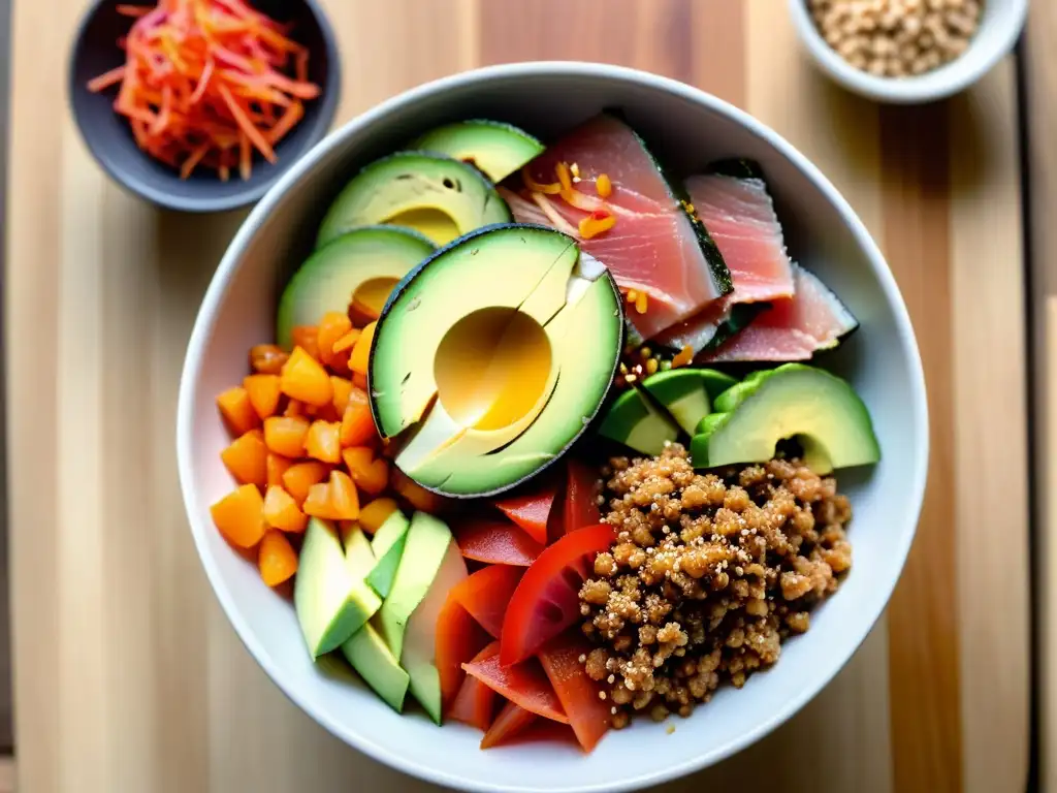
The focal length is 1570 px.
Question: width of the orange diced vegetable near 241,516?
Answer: 1.6 centimeters

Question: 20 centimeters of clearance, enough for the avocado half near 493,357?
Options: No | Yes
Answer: Yes

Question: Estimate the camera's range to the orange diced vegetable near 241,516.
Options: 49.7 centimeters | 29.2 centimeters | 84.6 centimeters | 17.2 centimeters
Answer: 49.7 centimeters

